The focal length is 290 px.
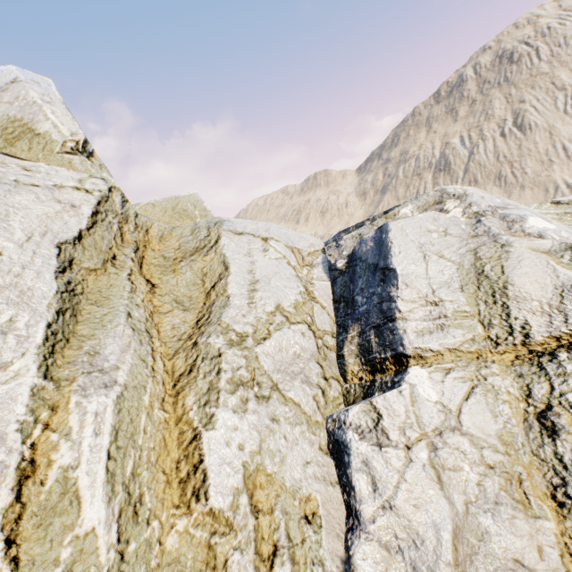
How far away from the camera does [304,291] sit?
6504 millimetres

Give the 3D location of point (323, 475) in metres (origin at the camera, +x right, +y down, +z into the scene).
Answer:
(0.51, 2.62, 3.97)

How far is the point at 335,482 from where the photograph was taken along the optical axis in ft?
13.1

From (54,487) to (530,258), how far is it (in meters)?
6.80

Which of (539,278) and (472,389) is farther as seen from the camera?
(539,278)

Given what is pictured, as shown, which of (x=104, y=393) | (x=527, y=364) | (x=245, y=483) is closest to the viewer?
(x=104, y=393)

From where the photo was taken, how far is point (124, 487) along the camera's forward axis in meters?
2.79

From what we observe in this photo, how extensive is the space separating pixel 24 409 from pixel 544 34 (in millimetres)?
99171

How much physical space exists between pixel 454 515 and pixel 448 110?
94447 millimetres

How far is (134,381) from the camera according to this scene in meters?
3.53

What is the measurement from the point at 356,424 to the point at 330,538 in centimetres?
133

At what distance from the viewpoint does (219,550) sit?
2928mm

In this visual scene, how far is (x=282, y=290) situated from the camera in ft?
20.0

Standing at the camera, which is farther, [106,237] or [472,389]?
[106,237]

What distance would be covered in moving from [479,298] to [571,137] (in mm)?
64003

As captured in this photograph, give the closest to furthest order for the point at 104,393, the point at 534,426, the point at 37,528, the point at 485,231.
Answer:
the point at 37,528 → the point at 104,393 → the point at 534,426 → the point at 485,231

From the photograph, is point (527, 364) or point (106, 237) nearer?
point (527, 364)

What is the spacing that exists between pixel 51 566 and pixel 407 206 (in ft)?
27.1

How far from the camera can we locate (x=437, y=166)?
62.5 m

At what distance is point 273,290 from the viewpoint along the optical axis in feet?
19.5

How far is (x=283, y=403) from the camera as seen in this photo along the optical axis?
441 cm

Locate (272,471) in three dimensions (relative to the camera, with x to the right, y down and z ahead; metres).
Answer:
(-0.18, 2.35, 3.62)

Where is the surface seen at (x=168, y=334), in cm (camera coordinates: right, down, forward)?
(-196, 81, 478)
